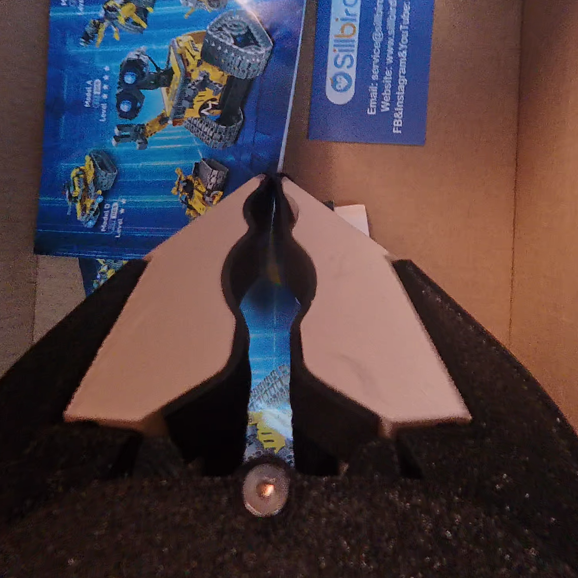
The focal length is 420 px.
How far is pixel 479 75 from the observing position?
0.169 meters

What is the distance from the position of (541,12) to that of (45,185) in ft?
0.744

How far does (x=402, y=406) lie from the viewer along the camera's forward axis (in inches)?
2.78

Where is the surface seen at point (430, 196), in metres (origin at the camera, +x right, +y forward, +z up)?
(0.061, 0.179, 0.042)

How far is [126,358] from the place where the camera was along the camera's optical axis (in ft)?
0.248

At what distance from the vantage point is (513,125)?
0.172 metres

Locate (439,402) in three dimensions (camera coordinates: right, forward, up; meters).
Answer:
(0.024, 0.071, -0.017)

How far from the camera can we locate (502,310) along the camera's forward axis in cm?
18.3

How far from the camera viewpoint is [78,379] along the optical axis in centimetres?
7.2

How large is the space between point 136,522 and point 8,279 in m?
0.184

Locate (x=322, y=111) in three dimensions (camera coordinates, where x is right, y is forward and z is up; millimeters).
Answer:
(15, 178, 81)

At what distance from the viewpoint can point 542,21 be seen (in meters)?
0.149

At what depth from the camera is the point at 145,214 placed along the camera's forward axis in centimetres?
18.7

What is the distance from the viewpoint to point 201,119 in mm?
177

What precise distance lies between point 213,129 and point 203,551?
162mm
